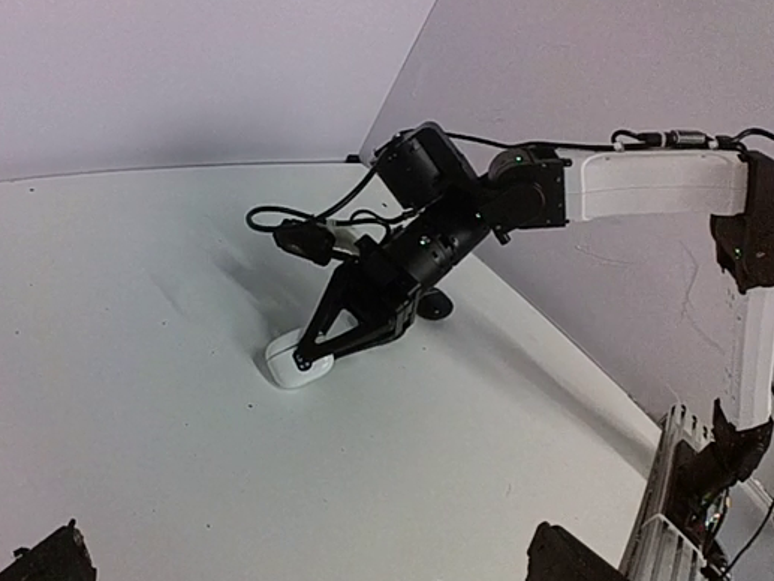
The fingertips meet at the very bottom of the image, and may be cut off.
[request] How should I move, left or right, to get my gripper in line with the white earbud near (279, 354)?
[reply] Left, judging by the image.
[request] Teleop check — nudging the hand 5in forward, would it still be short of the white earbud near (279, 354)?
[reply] Yep
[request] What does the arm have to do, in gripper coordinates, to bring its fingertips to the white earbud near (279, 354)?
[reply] Go 1.2in left, 5.4in down and 12.1in forward.
